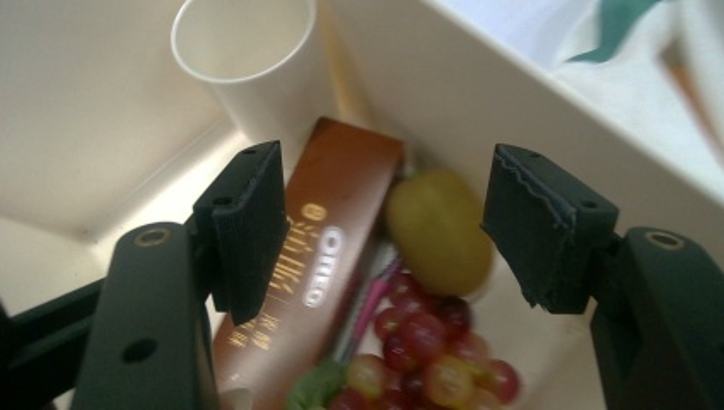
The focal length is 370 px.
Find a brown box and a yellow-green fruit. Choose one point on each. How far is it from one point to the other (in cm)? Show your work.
Brown box: at (267, 349), depth: about 17.7 cm
Yellow-green fruit: at (432, 207), depth: about 18.3 cm
Gap across the image: about 10.5 cm
Depth gap = 18.3 - 17.7 = 0.6 cm
Distance = sqrt(gap across the image^2 + depth gap^2) = sqrt(10.5^2 + 0.6^2) = 10.5 cm
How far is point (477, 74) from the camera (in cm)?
12.6
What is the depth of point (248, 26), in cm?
21.3
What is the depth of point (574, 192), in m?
0.082
